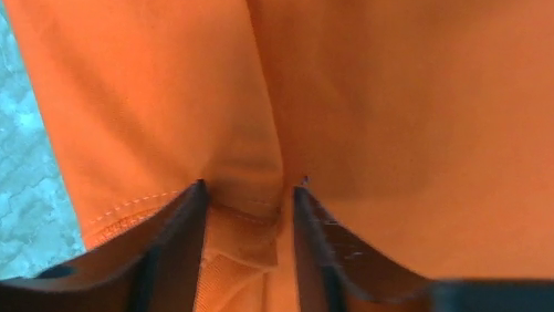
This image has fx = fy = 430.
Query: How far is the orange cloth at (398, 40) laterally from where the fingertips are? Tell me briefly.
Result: Best guess: 4.6 cm right.
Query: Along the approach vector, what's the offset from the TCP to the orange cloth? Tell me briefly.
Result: Something like 2.7 cm.
